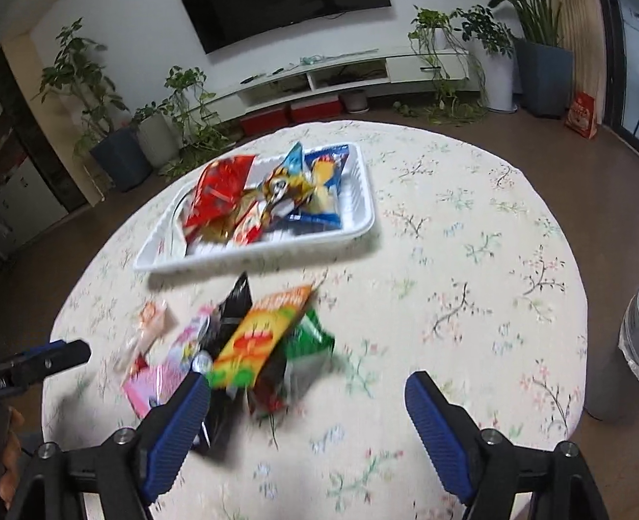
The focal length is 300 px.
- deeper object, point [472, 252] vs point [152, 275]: Point [152, 275].
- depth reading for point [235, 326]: 8.3 in.
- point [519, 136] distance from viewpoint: 52.8 in.
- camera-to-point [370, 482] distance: 5.4 in.
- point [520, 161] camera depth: 46.1 in.
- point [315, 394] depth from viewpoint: 7.4 in.
